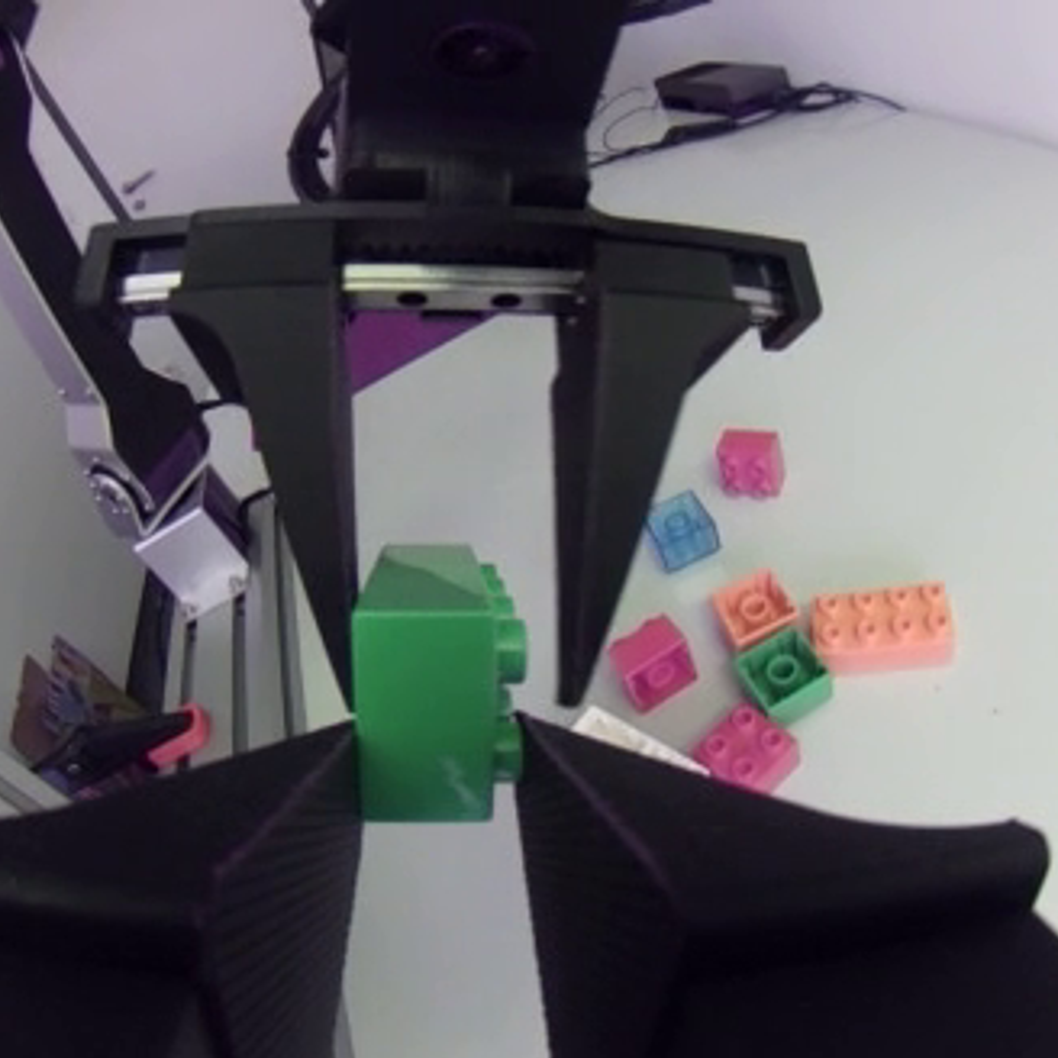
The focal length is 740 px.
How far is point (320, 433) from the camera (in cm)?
12.4
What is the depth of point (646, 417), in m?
0.129
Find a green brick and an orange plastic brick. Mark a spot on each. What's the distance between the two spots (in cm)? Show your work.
Green brick: at (440, 643), depth: about 11.0 cm
Orange plastic brick: at (885, 627), depth: about 26.6 cm
Gap across the image: about 18.2 cm
Depth gap = 26.6 - 11.0 = 15.6 cm
Straight-line distance = sqrt(gap across the image^2 + depth gap^2) = sqrt(18.2^2 + 15.6^2) = 24.0 cm
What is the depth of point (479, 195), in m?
0.130
